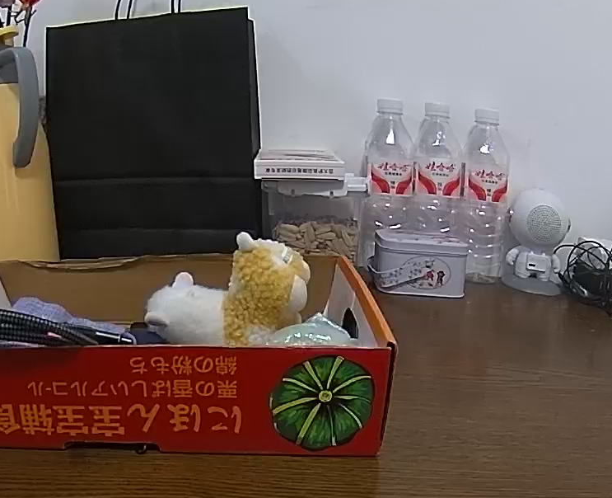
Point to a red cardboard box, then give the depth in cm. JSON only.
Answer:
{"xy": [134, 408], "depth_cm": 33.0}

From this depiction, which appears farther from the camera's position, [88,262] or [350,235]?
[350,235]

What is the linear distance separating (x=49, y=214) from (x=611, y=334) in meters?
0.635

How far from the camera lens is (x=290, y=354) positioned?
328 millimetres

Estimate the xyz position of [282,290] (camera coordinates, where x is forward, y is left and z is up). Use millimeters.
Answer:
(426, 17, -29)

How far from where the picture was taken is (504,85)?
2.605ft

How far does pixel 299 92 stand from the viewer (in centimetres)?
80.1

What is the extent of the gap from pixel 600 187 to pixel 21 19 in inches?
29.93

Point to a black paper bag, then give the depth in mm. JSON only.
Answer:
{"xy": [155, 132], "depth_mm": 703}

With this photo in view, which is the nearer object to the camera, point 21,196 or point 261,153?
point 21,196

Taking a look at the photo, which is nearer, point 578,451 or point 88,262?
point 578,451

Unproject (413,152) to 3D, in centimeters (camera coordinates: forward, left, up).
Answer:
(79.1, -14.2, 12.9)

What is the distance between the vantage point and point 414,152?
2.590ft

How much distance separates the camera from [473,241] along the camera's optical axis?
77.9cm

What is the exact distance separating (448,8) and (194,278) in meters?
0.521

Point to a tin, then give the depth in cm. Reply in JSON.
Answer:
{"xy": [418, 264], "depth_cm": 70.2}

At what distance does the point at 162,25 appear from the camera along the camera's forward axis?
0.680 meters

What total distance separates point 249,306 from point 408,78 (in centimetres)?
48.5

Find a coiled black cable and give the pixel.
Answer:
(27,327)

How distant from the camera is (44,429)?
329 millimetres

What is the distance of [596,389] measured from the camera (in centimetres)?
47.8

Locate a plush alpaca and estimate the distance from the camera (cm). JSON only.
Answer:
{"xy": [241, 305], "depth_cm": 44.1}
